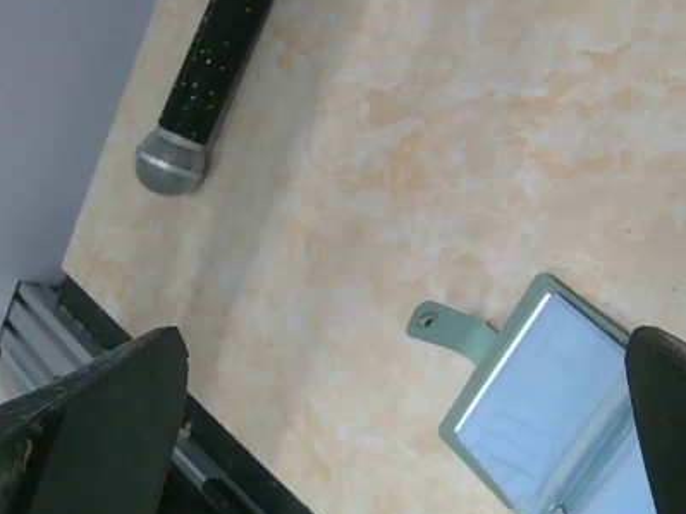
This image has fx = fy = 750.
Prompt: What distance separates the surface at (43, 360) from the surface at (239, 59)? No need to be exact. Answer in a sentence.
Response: The direct distance between the surface at (43, 360) and the surface at (239, 59) works out to 35 cm.

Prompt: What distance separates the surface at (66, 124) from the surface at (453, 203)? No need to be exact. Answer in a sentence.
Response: The direct distance between the surface at (66, 124) and the surface at (453, 203) works out to 47 cm.

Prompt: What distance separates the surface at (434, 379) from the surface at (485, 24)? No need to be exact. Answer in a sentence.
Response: The direct distance between the surface at (434, 379) and the surface at (485, 24) works out to 21 cm.

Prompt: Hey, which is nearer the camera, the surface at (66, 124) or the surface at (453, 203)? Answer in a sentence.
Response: Of the surface at (66, 124) and the surface at (453, 203), the one in front from the camera's view is the surface at (453, 203).

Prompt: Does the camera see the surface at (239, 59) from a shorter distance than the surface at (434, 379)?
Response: No

